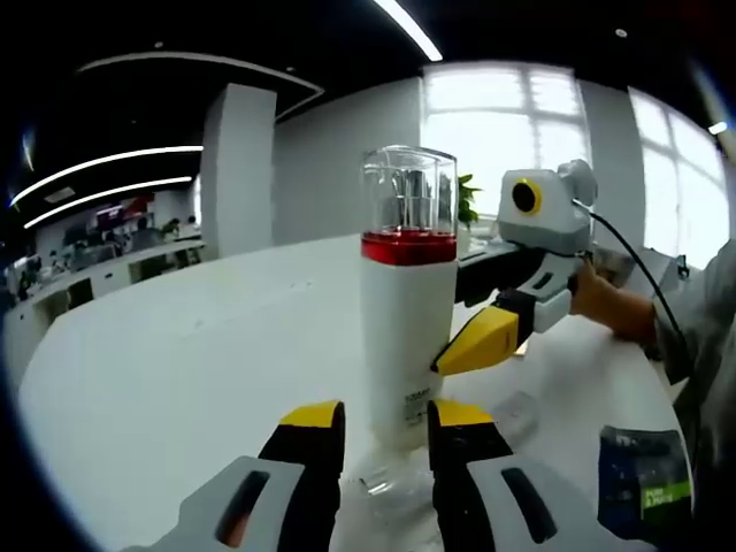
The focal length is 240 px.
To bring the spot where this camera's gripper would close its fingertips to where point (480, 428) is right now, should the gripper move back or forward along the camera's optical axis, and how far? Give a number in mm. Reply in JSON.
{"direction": "back", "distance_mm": 52}

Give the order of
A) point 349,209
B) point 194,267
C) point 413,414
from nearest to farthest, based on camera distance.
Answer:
point 413,414 → point 194,267 → point 349,209

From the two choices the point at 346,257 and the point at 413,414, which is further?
the point at 346,257

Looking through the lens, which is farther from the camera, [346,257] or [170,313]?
[346,257]

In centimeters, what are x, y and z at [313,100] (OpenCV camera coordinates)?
(-96.2, -272.9, 263.2)

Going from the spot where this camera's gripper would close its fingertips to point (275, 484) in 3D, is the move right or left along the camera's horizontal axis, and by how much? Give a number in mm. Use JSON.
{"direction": "left", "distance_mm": 26}

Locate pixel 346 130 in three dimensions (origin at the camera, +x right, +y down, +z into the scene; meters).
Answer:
(-0.415, -1.984, 2.546)

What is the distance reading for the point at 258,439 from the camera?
0.131m

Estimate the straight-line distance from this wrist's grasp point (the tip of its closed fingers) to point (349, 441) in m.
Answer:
0.057

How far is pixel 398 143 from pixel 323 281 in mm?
2380

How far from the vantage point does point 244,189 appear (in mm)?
2212

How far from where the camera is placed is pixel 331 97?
2493 mm

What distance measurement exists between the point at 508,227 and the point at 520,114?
96.38 inches

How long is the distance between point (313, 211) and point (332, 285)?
117.36 inches

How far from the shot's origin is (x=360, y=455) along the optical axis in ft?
0.423

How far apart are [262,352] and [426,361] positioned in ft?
0.656

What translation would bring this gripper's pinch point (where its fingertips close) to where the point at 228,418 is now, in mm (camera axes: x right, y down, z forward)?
(-116, 49, 19)

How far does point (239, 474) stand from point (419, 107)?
2838 millimetres

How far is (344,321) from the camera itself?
322 mm

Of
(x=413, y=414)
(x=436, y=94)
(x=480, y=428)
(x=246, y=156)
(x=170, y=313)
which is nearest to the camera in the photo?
(x=480, y=428)

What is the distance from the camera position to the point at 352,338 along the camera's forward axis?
278 mm

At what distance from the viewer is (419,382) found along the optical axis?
0.371 feet

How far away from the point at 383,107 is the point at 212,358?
2.958 meters

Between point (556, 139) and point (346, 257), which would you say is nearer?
point (346, 257)

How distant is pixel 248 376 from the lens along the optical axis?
7.79 inches

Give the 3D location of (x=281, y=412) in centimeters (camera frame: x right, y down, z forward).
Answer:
(-7.6, 9.5, 16.1)

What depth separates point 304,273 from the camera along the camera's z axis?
1.850ft
